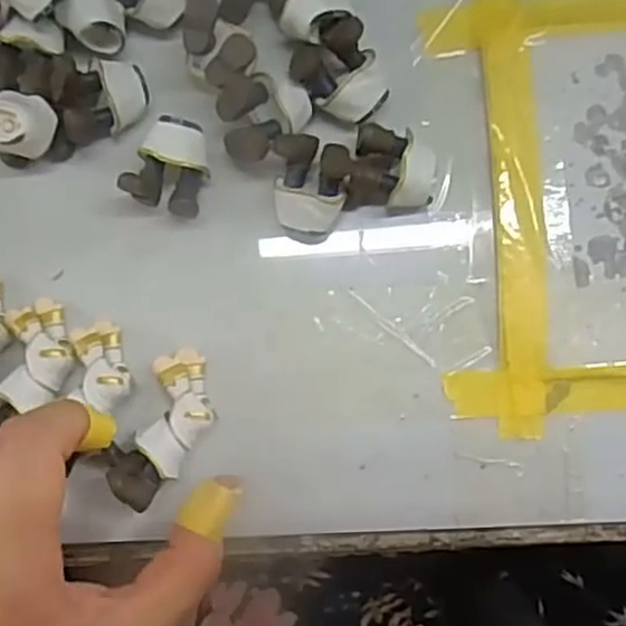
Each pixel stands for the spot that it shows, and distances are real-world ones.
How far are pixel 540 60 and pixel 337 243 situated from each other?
8.7 cm

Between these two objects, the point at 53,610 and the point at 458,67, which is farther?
the point at 458,67

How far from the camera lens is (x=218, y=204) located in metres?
0.265

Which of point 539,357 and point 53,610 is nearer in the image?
point 53,610

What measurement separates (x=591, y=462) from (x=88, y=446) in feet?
0.517

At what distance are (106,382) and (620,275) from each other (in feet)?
0.549

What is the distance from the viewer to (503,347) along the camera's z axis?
255mm

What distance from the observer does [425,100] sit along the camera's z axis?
0.263 meters

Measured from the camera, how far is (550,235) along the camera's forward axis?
25.5cm

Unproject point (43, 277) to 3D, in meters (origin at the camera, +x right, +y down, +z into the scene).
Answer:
(-0.093, -0.012, 0.267)

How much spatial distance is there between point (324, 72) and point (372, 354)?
92 millimetres

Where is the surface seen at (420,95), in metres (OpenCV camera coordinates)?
(0.035, -0.071, 0.263)

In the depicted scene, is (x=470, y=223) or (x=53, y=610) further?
(x=470, y=223)

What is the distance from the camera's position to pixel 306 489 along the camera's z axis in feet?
0.836

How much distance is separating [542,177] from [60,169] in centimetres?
16.1

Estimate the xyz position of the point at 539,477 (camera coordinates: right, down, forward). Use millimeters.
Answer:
(74, 54, 254)

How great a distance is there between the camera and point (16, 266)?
266mm

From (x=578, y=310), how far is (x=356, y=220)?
77 mm

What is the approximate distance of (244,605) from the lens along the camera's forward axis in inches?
16.25

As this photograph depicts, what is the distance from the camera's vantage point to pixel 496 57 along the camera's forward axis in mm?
260

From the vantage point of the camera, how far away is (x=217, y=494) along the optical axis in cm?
22.9
